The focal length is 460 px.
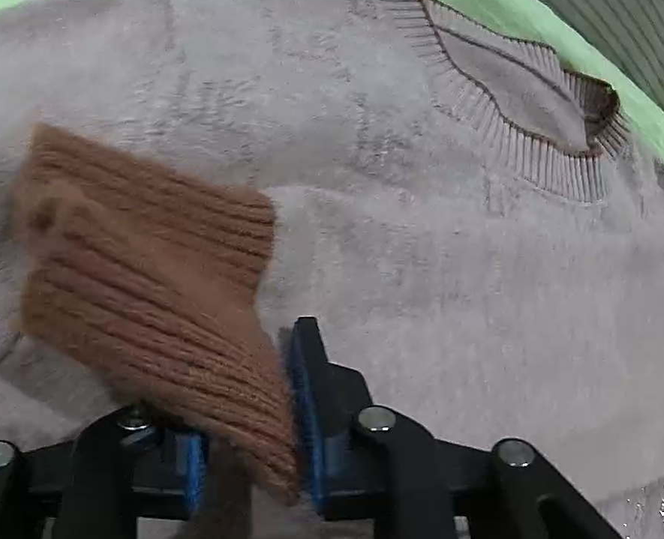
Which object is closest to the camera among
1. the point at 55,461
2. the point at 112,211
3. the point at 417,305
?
the point at 55,461

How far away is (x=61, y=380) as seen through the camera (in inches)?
3.58

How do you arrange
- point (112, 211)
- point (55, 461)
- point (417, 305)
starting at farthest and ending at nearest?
point (417, 305) > point (112, 211) > point (55, 461)

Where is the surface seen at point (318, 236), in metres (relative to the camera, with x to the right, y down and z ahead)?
(-0.004, -0.009, 0.125)

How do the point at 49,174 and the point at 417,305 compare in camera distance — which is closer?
the point at 49,174

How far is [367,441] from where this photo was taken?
77 mm

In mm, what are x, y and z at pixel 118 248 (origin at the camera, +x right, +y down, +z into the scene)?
(-41, -3, 82)

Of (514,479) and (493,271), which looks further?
(493,271)

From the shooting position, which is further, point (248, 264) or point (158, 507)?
point (248, 264)

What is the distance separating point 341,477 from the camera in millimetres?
71

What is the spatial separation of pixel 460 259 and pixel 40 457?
0.405 feet

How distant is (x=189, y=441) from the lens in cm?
7.5

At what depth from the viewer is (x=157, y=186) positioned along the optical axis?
3.75 inches

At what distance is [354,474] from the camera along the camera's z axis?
0.071 metres

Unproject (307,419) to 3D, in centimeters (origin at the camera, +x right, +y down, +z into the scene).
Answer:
(-0.4, 2.9, 8.6)

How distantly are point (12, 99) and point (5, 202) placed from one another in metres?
0.030

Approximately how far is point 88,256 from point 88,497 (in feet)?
0.149

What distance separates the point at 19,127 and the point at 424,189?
0.388ft

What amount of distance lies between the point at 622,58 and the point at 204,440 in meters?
0.386

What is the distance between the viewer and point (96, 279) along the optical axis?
0.079m

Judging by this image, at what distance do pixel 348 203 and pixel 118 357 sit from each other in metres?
0.078

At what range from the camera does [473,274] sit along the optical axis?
5.63 inches

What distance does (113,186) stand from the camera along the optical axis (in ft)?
0.295
